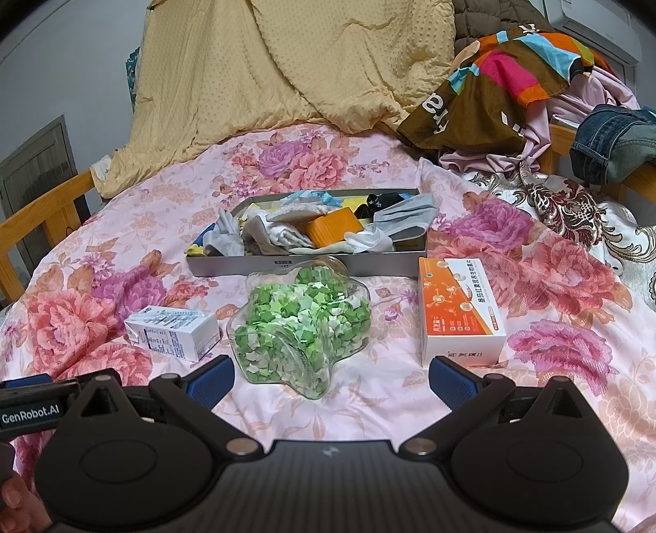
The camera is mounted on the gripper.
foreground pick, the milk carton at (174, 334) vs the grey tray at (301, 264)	the milk carton
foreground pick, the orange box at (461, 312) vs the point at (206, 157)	the orange box at (461, 312)
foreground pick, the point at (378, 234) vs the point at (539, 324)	the point at (539, 324)
